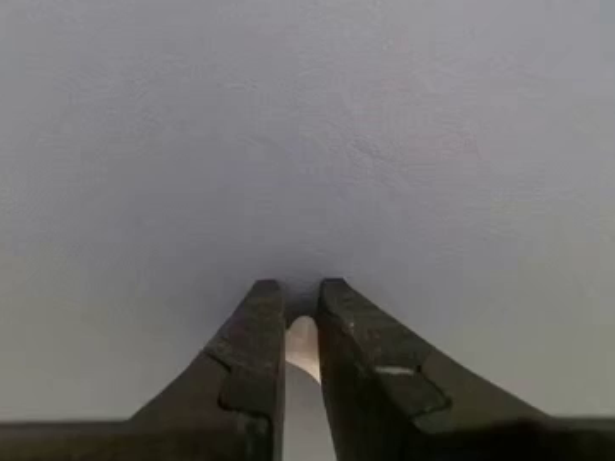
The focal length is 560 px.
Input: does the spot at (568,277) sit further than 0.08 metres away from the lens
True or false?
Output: true
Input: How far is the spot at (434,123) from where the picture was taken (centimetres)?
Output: 9.8 centimetres
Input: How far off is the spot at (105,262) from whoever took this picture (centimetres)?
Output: 9.6 centimetres
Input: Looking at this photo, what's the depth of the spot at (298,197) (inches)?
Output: 3.9 inches
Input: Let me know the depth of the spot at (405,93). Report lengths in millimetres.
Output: 96 millimetres
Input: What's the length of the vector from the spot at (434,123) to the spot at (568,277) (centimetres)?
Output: 4.0 centimetres
